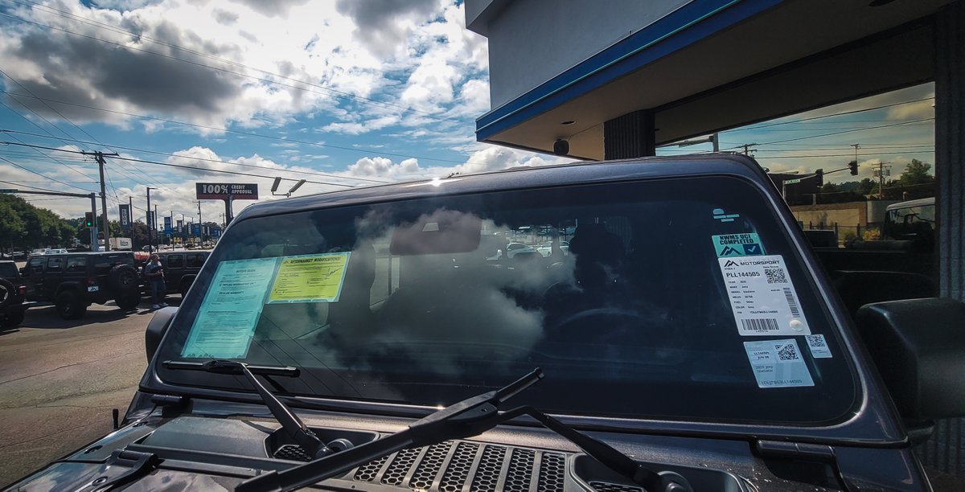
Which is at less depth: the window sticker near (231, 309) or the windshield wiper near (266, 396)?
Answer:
windshield wiper
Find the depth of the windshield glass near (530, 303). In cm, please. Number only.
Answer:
120.8
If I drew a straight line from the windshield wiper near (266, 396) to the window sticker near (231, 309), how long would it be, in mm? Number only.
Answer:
373
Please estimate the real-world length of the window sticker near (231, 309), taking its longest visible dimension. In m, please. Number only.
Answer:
0.275
